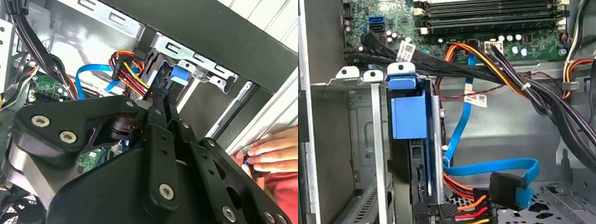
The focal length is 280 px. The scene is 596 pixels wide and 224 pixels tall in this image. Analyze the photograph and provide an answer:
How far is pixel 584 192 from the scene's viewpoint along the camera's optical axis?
31.3cm

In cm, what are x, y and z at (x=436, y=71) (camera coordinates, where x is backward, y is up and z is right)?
(-25.8, 3.7, -1.0)

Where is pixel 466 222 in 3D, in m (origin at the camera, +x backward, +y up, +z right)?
(-0.181, -0.069, 0.012)

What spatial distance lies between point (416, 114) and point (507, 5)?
0.640 ft

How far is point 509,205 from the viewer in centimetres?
12.8

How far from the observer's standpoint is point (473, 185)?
346mm

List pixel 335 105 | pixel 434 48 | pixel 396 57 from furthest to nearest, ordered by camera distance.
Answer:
pixel 434 48 > pixel 335 105 > pixel 396 57

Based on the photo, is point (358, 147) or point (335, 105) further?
point (358, 147)

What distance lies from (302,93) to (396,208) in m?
0.095

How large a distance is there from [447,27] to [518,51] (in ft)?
0.272

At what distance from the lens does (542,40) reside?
322 millimetres

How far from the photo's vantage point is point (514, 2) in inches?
12.28

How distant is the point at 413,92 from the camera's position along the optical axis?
0.183 metres

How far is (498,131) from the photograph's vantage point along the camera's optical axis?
34.3 cm

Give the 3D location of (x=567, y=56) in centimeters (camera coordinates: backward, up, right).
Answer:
(-32.4, 6.0, 13.0)

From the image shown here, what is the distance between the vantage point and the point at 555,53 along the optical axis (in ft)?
1.063

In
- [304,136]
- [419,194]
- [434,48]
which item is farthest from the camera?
[434,48]

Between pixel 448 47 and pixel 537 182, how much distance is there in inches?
7.48

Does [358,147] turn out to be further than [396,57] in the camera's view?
Yes

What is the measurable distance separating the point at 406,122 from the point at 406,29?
168 mm

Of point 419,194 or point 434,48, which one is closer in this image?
point 419,194

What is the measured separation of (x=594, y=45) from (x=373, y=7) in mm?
250

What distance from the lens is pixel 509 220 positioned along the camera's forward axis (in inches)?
10.70
